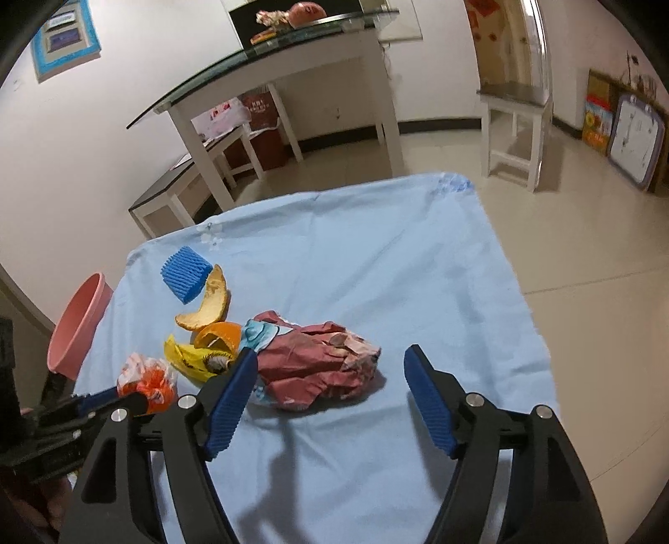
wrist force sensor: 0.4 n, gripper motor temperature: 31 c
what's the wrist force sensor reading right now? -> 0.4 n
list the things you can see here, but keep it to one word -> clutter
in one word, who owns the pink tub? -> unknown
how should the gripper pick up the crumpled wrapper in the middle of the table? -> close the jaws gently around its bunched-up middle and lift slowly so nothing falls out.
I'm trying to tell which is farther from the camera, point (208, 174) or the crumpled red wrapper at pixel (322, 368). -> point (208, 174)
